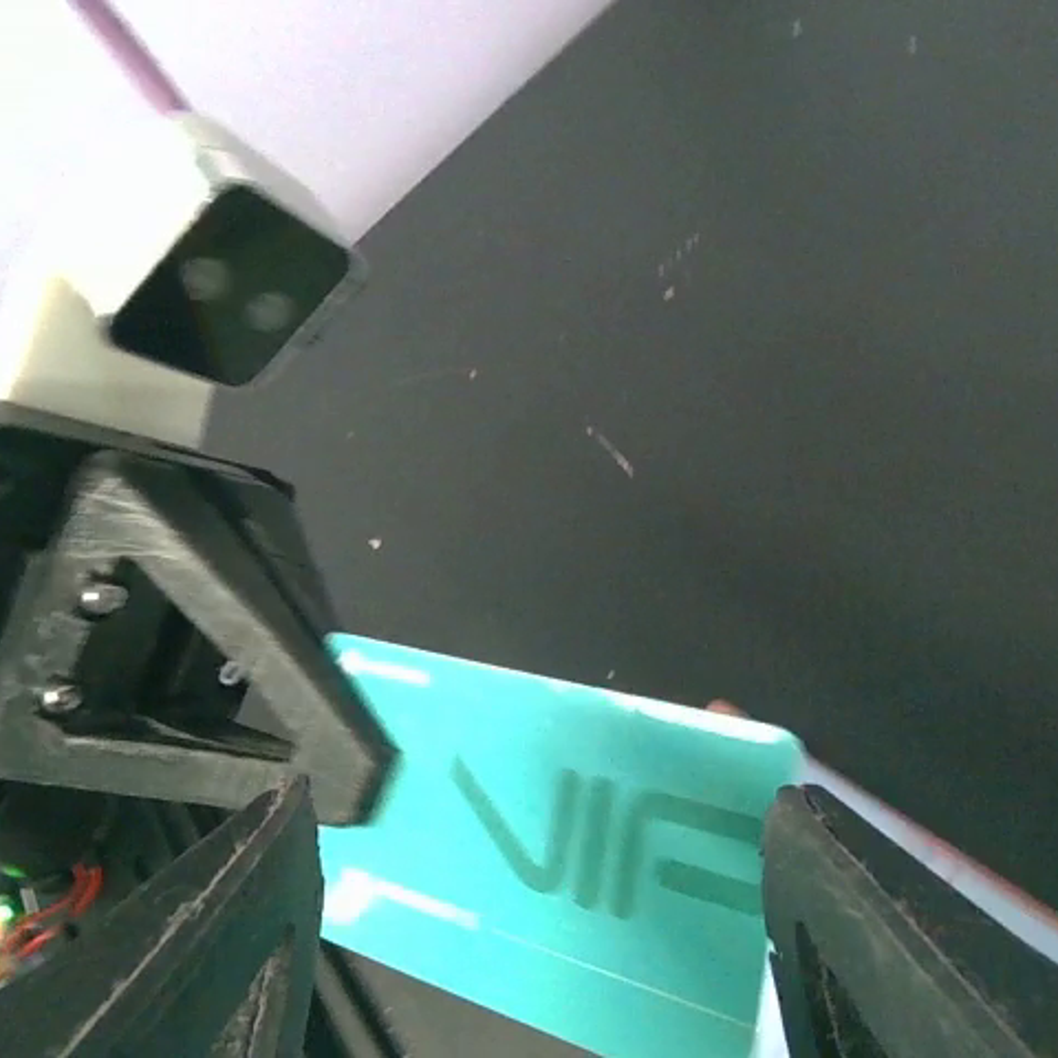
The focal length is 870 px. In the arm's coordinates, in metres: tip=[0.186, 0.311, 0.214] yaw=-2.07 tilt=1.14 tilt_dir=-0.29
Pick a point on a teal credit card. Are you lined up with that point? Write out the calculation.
Teal credit card: pixel (554, 865)
Where the gripper would land if it went straight down: (660, 911)
Gap right in the image ≈ -0.016 m
Gap up in the image ≈ 0.008 m
Image right, in the arm's axes = (cos(yaw), sin(yaw)) = (cos(-2.07), sin(-2.07)) = (-0.479, -0.878)
Image up, in the arm's axes = (-sin(yaw), cos(yaw)) = (0.878, -0.479)
Move = gap right * image right + gap up * image up = -0.016 * (-0.479, -0.878) + 0.008 * (0.878, -0.479) = (0.015, 0.010) m
Target = tip + move = (0.186, 0.311) + (0.015, 0.010) = (0.201, 0.321) m
Distance to move = sqrt(0.015^2 + 0.010^2) = 0.018 m
Lined up (within 0.02 m)? 0.018 < 0.02, so yes
